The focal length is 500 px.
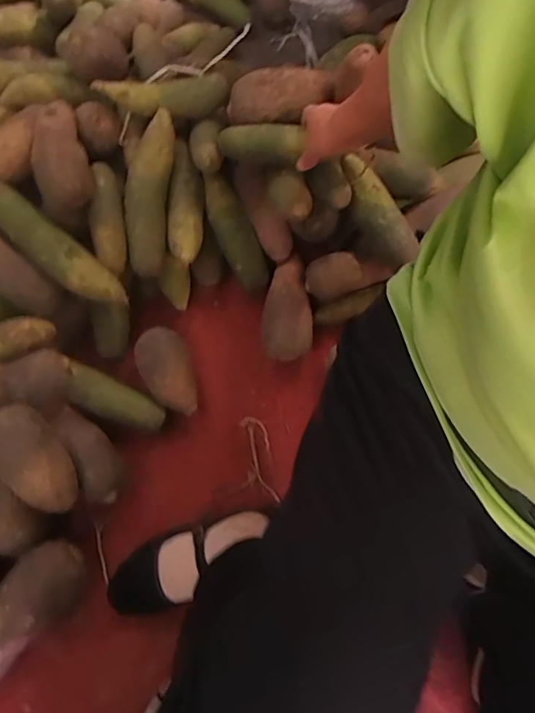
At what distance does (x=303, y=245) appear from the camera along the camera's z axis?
2.617 ft

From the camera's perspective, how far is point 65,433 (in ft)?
2.124

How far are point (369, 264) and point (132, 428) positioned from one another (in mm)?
426

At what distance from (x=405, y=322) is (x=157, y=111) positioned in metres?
0.564

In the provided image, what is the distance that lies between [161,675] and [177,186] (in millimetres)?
646

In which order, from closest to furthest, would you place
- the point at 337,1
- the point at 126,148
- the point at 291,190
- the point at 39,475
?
the point at 39,475 → the point at 291,190 → the point at 126,148 → the point at 337,1

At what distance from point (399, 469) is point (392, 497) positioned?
0.022m

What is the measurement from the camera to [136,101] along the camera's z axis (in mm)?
724

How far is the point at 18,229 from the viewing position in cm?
64.6

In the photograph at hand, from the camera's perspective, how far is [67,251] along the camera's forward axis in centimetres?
67.7

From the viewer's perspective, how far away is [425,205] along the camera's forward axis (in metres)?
0.743

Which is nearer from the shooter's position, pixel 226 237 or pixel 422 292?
pixel 422 292

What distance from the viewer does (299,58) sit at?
41.66 inches

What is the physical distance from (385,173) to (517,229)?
0.582 metres

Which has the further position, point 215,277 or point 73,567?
point 215,277

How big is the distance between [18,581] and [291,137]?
65.2 cm

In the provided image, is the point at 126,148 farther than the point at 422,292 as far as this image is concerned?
Yes

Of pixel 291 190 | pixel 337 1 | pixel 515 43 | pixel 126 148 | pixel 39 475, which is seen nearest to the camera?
pixel 515 43

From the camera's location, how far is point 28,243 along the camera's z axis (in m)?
0.652

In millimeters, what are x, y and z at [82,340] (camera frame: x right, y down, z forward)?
(-274, -24, 741)

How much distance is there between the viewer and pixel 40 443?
0.598 m

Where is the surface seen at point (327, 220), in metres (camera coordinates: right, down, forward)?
(0.090, -0.201, 0.735)

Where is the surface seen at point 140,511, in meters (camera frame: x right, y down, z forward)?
(-0.177, 0.218, 0.699)
